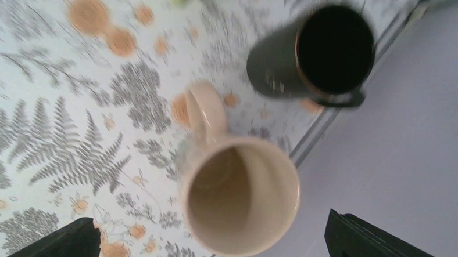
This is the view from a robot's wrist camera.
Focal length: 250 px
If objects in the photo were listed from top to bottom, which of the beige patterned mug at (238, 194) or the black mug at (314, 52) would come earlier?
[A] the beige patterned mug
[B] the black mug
[B] the black mug
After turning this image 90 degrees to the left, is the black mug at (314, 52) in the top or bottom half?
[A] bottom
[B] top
[B] top
